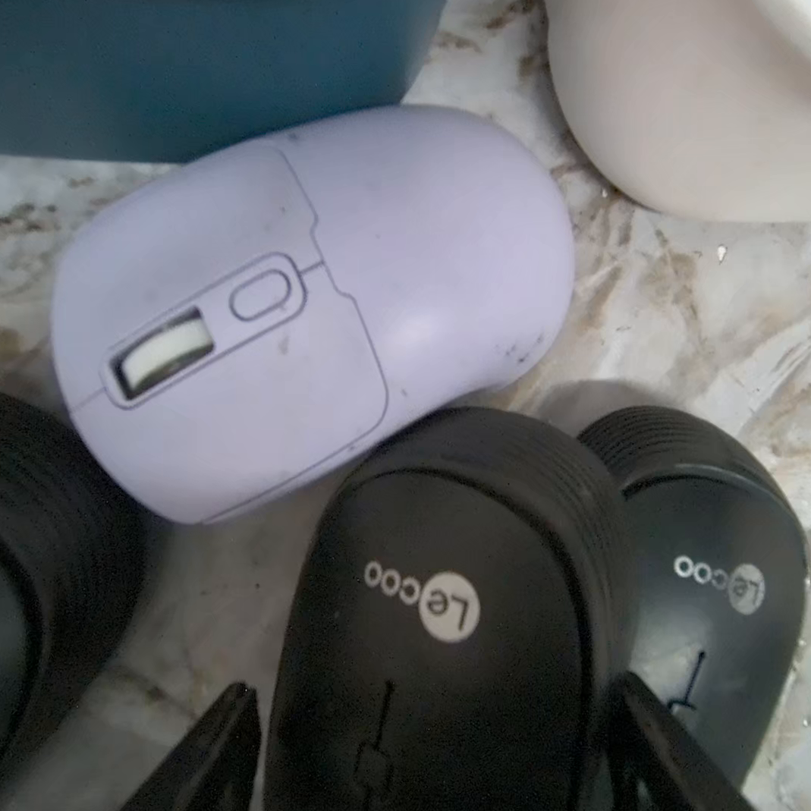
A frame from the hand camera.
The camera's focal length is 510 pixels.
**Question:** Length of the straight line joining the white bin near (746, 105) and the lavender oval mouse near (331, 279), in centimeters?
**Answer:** 7.4 centimeters

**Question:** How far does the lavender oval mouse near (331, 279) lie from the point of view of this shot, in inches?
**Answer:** 3.2 inches

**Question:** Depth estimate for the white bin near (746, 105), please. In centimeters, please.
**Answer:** 8.5 centimeters

